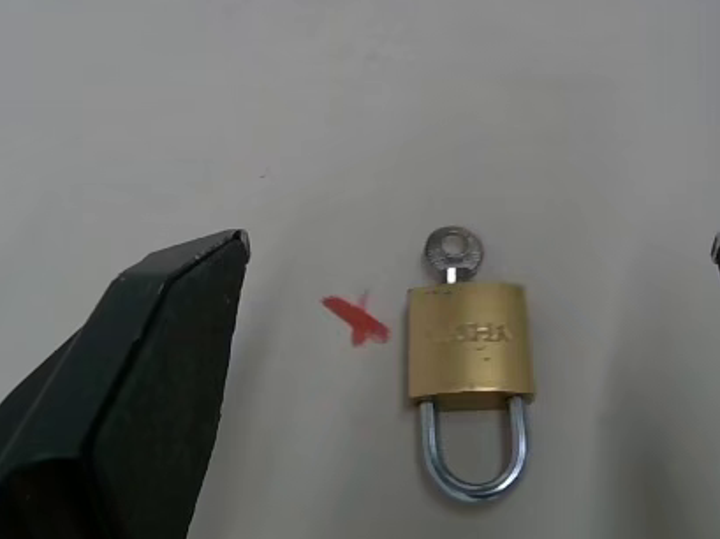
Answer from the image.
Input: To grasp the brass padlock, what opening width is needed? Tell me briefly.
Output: 2.2 centimetres
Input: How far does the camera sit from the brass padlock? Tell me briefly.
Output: Somewhere near 12.8 centimetres.
